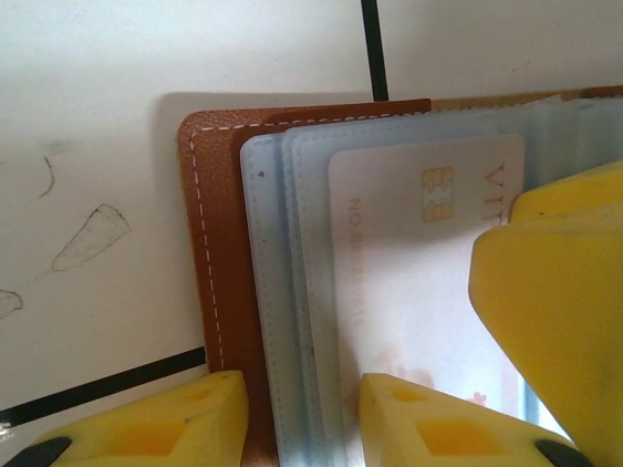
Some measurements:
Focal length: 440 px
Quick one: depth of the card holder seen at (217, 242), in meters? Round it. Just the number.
0.09
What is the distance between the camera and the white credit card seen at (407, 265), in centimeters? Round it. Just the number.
9
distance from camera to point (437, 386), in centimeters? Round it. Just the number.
10
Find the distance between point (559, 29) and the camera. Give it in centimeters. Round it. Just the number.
12
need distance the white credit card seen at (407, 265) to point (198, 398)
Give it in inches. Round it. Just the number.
2
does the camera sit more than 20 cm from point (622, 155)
no
